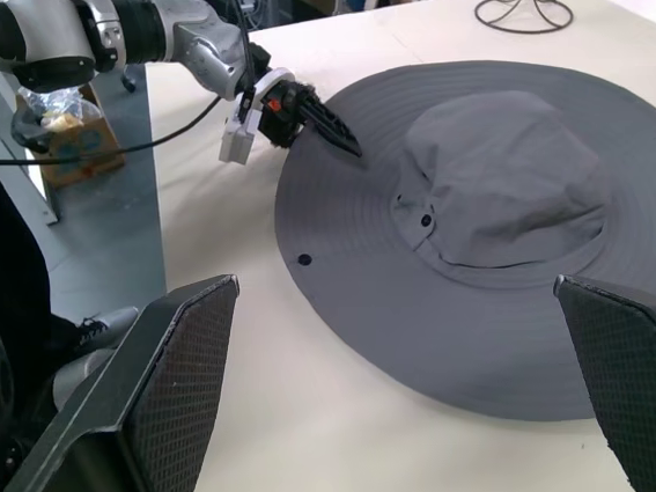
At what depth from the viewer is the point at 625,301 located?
0.080 meters

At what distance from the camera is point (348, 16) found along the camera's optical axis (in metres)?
0.777

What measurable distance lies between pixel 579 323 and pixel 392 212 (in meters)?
0.326

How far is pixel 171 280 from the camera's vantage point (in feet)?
1.316

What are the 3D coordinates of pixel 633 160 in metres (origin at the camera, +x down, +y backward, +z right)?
(-0.085, -0.450, 0.304)

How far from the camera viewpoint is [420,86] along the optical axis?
0.536 m

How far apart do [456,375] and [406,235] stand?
0.129m

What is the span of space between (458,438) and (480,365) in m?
0.052

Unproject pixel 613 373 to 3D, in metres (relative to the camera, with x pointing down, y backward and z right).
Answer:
(0.023, -0.082, 0.052)

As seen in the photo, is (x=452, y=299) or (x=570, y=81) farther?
(x=570, y=81)

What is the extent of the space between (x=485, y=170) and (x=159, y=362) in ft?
1.081

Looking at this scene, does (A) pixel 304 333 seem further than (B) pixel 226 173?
No

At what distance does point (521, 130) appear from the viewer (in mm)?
362

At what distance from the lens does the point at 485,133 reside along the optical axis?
368 mm

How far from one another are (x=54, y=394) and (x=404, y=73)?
534 mm

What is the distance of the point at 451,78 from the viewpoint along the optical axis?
551mm

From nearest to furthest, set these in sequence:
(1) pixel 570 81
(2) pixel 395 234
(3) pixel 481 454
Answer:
1. (3) pixel 481 454
2. (2) pixel 395 234
3. (1) pixel 570 81

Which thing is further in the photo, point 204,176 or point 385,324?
point 204,176

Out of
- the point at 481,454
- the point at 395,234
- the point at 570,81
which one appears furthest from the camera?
the point at 570,81

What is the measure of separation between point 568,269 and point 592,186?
68 mm

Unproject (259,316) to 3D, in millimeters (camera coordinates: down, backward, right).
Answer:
(57, -367, -55)

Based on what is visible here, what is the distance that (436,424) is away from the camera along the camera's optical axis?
301 mm

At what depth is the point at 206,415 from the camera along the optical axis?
0.258ft
